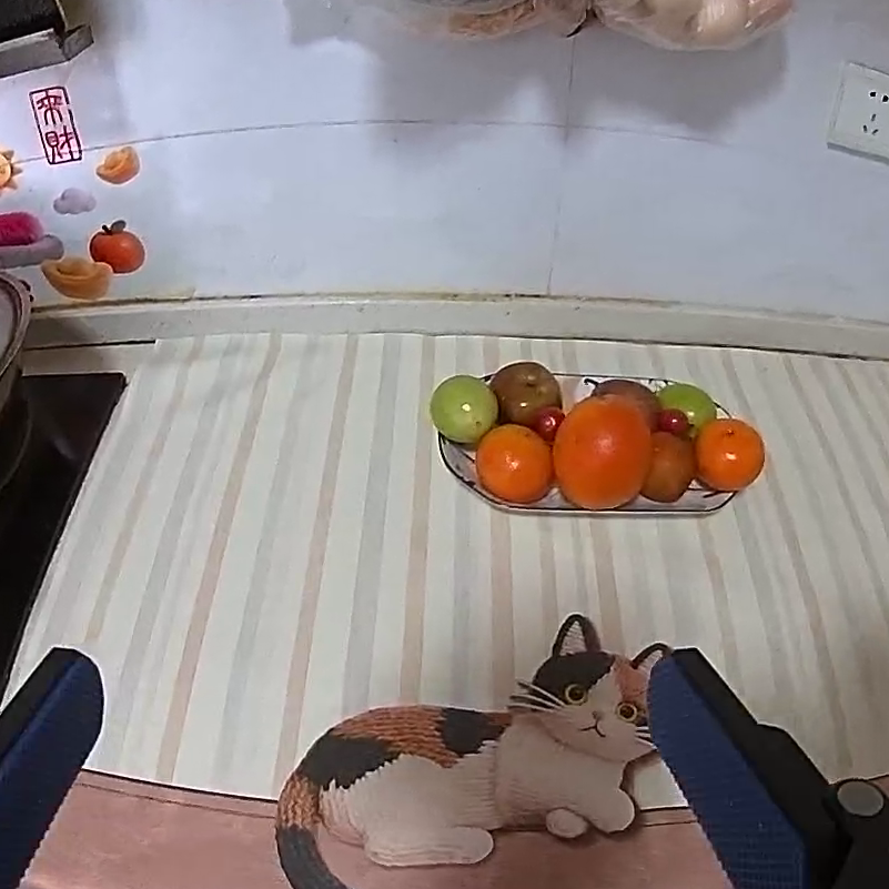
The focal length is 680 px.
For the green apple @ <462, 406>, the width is 5.4 centimeters.
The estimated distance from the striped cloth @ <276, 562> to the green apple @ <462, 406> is 19.1 centimeters.
